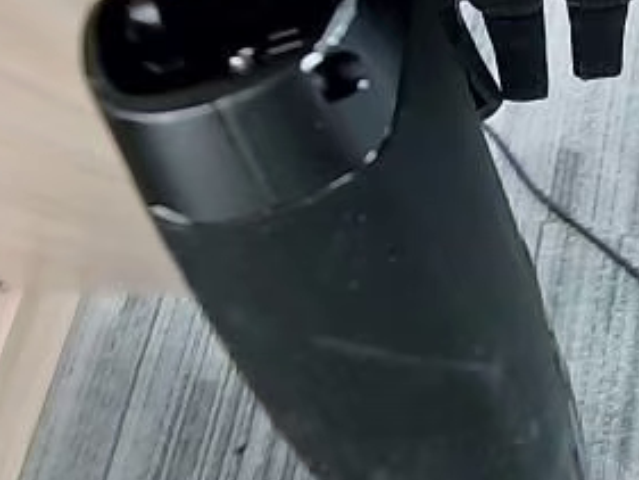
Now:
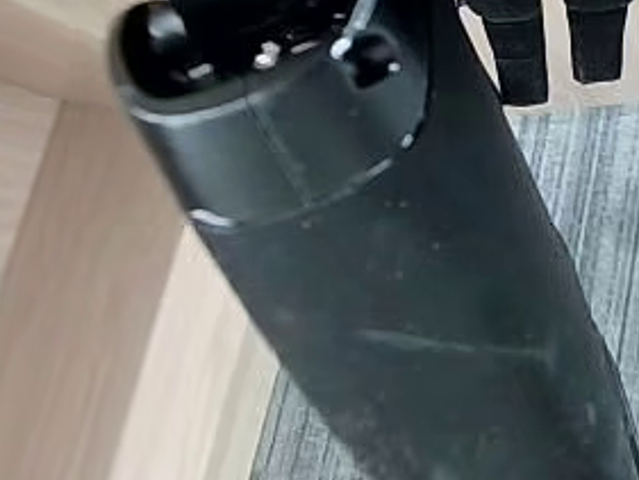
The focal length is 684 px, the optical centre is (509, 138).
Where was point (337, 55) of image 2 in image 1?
moved
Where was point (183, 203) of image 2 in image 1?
on the gripper
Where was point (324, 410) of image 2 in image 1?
on the gripper
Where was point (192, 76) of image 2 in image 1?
on the gripper
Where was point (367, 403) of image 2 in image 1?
on the gripper
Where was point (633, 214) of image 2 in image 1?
hidden
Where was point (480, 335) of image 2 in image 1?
on the gripper
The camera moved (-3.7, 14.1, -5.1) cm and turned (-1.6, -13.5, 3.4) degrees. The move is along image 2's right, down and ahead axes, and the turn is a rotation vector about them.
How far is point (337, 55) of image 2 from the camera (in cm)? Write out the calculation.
In image 1: it moved, so can't triangulate
Estimated depth ≈ 6.3 cm
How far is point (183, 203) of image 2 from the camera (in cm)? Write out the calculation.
In image 1: it moves with the camera, so can't triangulate
Estimated depth ≈ 6.9 cm
